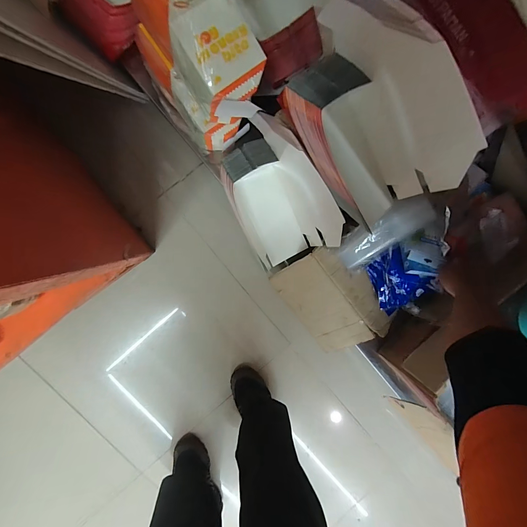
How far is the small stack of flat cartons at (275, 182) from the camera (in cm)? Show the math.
Endpoints: (258, 112), (337, 246)
Actual span ≈ 37.7 cm
Span in pixels = √((337 - 258)² + (246 - 112)²) = 156 px
Focal length ≈ 280 px
Depth = focal length × actual span / span in pixels = 280 × 37.7 / 156 = 67.7 cm
